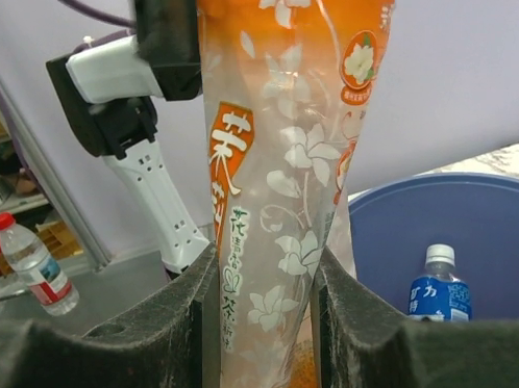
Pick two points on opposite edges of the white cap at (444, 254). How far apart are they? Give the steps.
Real size ~ 2.9 cm
Opposite edges: (427, 253), (454, 255)
Apparent size = sqrt((454 - 427)**2 + (255 - 253)**2) = 27 px
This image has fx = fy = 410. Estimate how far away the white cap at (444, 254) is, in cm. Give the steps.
Distance = focal length * real size / apparent size = 410 * 2.9 / 27 = 44.0 cm
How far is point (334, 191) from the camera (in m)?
0.100
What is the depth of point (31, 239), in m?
0.739
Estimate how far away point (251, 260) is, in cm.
10.3
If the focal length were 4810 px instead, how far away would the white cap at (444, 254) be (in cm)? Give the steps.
Distance = focal length * real size / apparent size = 4810 * 2.9 / 27 = 516.6 cm
